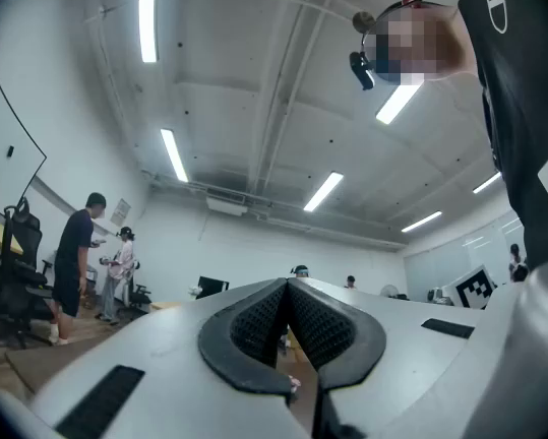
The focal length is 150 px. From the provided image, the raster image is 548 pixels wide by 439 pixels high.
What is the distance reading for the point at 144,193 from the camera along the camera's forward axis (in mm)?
3490

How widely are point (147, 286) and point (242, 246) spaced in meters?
2.484

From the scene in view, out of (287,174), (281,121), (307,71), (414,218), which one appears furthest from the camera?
(414,218)

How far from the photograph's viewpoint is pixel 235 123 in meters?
2.316

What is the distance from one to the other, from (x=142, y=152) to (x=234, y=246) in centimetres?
309.5

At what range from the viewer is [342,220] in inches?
176.76

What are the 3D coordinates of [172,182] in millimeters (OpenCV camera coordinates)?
(-2531, -868, 3390)

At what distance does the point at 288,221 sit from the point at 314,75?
2.977 m

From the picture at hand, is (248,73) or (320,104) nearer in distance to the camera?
(248,73)

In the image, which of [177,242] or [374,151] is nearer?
[374,151]

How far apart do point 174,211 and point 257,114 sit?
10.909 ft

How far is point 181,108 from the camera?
2.032 m

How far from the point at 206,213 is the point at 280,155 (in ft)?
8.057

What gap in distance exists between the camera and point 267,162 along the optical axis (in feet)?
10.272

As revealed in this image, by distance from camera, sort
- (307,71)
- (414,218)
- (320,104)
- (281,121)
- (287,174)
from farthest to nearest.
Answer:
(414,218) > (287,174) > (281,121) > (320,104) > (307,71)

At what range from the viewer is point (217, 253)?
3.640 meters

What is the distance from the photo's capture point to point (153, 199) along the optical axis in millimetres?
3753

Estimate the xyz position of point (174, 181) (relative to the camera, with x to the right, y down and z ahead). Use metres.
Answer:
(-2.500, -0.902, 3.427)

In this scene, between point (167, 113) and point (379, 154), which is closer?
point (167, 113)

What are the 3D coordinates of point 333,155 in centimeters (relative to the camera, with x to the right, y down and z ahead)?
(119.9, -126.3, 278.1)

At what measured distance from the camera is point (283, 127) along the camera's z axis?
2.193 meters

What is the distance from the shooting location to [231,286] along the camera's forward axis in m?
3.415

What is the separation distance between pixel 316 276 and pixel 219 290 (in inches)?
103.86
